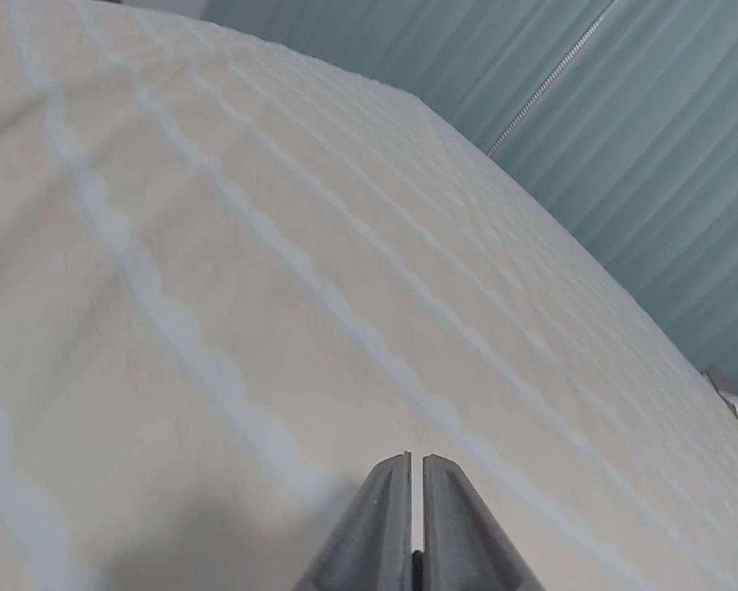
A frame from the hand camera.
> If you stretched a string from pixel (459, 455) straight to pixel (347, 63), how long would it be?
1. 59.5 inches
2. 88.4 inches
1.
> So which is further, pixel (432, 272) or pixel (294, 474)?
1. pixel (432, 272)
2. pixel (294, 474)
1.
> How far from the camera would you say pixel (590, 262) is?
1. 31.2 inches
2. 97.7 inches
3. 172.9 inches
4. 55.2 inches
1.
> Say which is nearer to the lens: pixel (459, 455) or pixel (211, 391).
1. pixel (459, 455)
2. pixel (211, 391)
2.
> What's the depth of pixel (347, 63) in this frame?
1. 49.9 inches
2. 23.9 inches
1.
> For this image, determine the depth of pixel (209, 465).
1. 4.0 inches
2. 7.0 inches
1.
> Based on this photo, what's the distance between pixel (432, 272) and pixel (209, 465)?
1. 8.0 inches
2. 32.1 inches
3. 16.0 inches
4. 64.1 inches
1.
